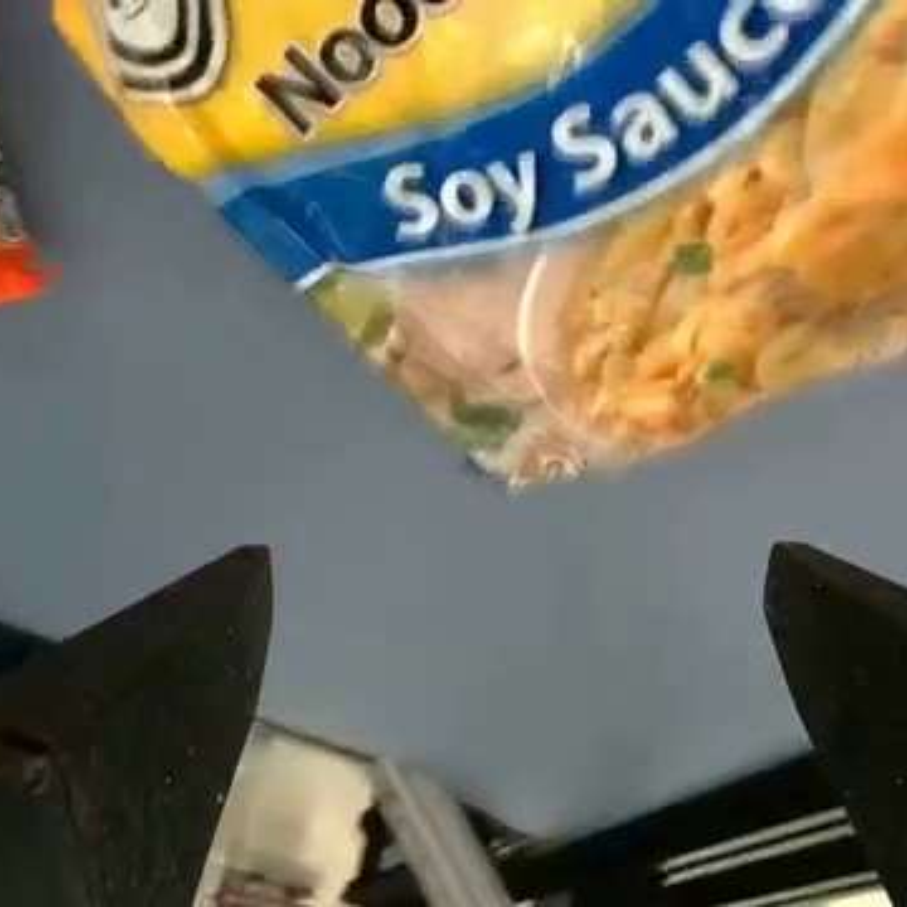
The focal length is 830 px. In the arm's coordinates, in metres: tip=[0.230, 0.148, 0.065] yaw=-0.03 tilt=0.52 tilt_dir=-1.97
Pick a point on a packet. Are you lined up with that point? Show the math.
Packet: pixel (631, 210)
Going straight down, the gripper lands at: (576, 415)
Error right in the image: about 0.003 m
Error up in the image: about 0.038 m
Image right, in the arm's axes = (cos(yaw), sin(yaw)) = (cos(-0.03), sin(-0.03)) = (1.000, -0.030)
Image up, in the arm's axes = (-sin(yaw), cos(yaw)) = (0.030, 1.000)
Move = error right * image right + error up * image up = 0.003 * (1.000, -0.030) + 0.038 * (0.030, 1.000) = (0.004, 0.038) m
Target = tip + move = (0.230, 0.148) + (0.004, 0.038) = (0.234, 0.186) m
Length of the move = sqrt(0.004^2 + 0.038^2) = 0.038 m
Lined up (within 0.02 m)? 0.038 >= 0.02, so no
